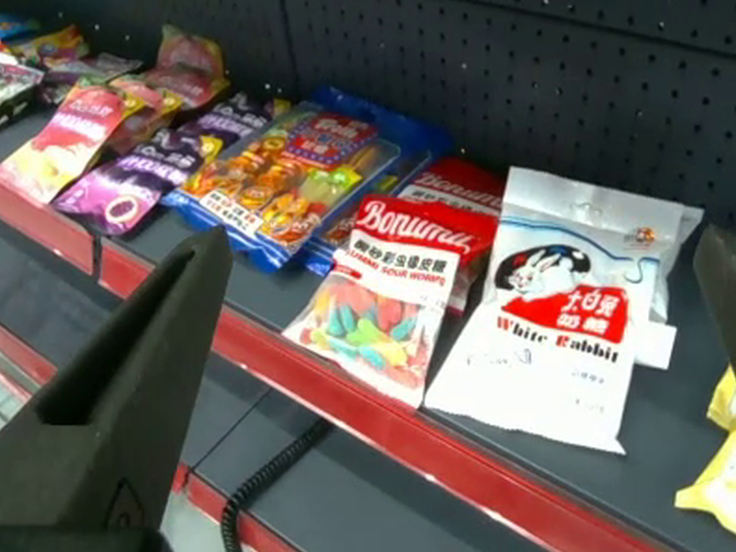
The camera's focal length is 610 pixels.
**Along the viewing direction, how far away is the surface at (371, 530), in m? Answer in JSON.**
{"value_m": 0.800}

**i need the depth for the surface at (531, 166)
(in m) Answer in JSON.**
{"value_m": 0.620}

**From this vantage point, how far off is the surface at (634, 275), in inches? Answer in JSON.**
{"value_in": 17.5}

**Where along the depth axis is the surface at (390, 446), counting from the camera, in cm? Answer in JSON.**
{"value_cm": 46.5}

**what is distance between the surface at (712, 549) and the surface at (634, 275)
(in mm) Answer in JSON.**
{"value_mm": 188}

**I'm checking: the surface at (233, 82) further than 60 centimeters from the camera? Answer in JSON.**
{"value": true}

